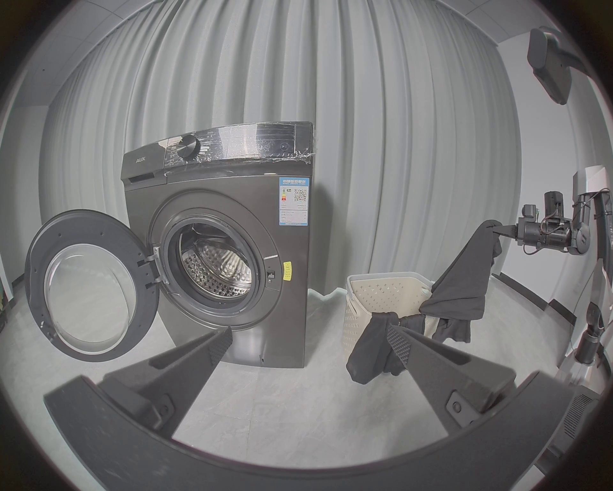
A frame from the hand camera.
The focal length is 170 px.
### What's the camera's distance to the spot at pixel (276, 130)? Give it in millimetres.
321mm

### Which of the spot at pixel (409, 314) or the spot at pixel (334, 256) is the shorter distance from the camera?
the spot at pixel (409, 314)

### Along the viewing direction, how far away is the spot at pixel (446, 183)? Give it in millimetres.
859mm

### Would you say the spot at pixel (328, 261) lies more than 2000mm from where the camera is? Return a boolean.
false

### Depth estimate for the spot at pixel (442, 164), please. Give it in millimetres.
820mm

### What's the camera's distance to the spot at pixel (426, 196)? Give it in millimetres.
894mm

